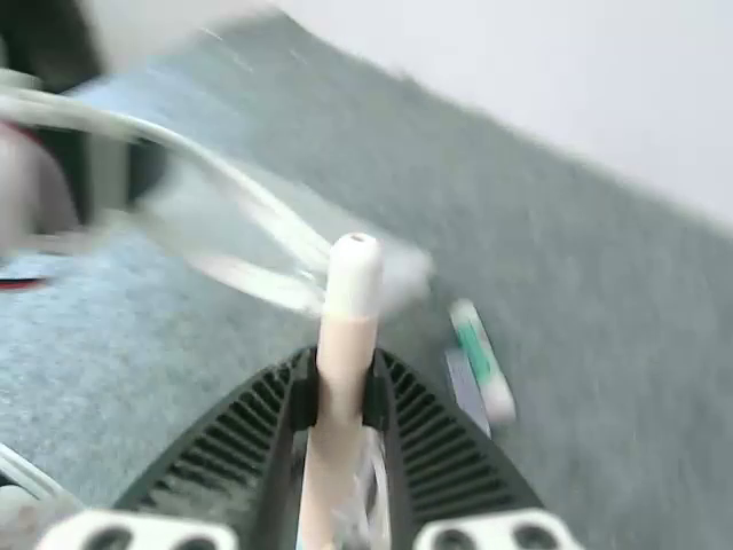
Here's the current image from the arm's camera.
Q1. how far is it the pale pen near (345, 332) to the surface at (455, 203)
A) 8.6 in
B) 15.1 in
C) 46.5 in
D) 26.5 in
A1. B) 15.1 in

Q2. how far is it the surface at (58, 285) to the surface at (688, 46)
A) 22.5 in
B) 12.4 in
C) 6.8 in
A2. A) 22.5 in

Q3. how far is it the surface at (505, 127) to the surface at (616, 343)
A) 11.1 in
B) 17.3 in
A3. A) 11.1 in

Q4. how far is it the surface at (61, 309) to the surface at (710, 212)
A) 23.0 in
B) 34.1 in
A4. A) 23.0 in

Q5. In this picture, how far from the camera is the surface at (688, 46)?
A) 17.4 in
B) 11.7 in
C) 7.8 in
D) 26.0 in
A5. A) 17.4 in

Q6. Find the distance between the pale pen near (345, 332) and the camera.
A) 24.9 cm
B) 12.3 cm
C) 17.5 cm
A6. B) 12.3 cm

